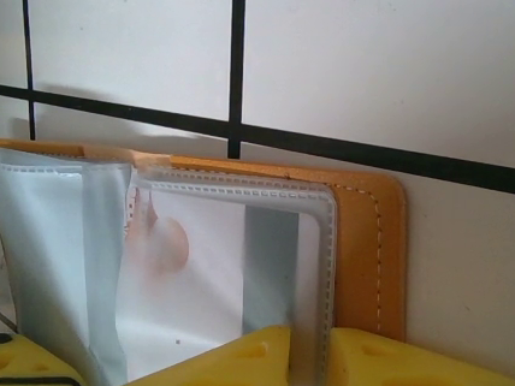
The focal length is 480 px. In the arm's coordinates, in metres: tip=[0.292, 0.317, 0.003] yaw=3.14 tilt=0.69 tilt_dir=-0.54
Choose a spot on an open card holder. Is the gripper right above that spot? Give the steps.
Open card holder: at (371, 243)
Spot straight below the gripper: (320, 351)
Offset right in the image ≈ 0.014 m
Offset up in the image ≈ 0.024 m
Image right, in the arm's axes = (cos(yaw), sin(yaw)) = (cos(3.14), sin(3.14)) = (-1.000, 0.002)
Image up, in the arm's axes = (-sin(yaw), cos(yaw)) = (-0.002, -1.000)
Move = offset right × image right + offset up × image up = 0.014 × (-1.000, 0.002) + 0.024 × (-0.002, -1.000) = (-0.014, -0.024) m
New position = tip + move = (0.292, 0.317) + (-0.014, -0.024) = (0.278, 0.293) m
Length of the move = √((-0.014)² + (-0.024)²) = 0.028 m
Lined up (within 0.02 m)? 0.028 ≥ 0.02, so no
